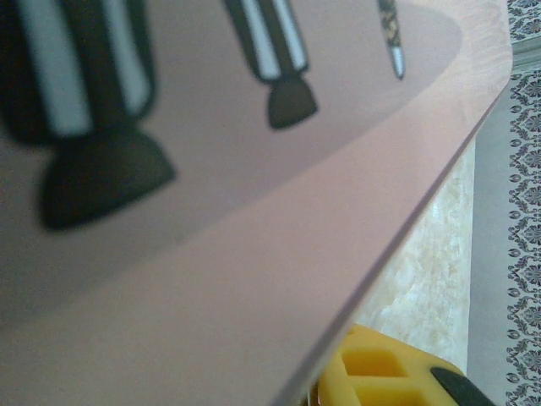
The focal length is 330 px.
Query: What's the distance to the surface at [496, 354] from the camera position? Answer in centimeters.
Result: 48.6 cm
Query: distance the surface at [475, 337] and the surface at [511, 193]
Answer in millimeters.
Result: 234 mm
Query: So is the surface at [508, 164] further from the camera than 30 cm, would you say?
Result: yes
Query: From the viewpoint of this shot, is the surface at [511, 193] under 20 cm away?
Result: no
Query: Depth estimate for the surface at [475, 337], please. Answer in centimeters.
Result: 50.8 cm
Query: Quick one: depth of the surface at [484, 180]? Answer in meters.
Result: 0.553 m
